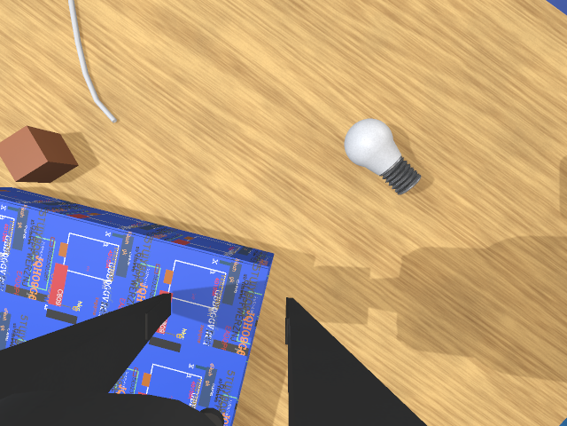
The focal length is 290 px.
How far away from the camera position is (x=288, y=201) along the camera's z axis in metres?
0.187

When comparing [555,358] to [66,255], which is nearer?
[66,255]

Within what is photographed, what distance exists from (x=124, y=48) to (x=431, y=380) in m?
0.295

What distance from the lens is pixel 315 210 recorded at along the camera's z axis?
18.6 centimetres

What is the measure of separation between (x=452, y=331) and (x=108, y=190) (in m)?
0.245

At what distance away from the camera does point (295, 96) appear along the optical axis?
0.596ft

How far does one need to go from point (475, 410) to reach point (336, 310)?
0.113 metres

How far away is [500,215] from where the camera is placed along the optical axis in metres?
0.180

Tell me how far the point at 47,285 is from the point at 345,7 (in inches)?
9.41

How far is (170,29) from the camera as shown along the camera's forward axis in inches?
7.19

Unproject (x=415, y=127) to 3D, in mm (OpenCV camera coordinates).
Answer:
(83, -53, 179)

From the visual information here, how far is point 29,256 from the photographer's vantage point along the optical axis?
0.526ft

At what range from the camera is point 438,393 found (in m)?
0.190

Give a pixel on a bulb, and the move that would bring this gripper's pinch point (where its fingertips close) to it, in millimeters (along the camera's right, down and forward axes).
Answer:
(379, 154), offset (83, -82, 3)

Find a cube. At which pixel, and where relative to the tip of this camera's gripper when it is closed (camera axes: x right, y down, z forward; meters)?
(36, 155), offset (-0.115, -0.084, 0.013)

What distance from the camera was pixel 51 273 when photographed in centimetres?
16.0

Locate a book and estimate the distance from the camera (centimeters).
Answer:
(125,267), 15.8 centimeters

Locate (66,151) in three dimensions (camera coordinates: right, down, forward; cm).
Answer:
(-14.2, -4.0, 18.8)
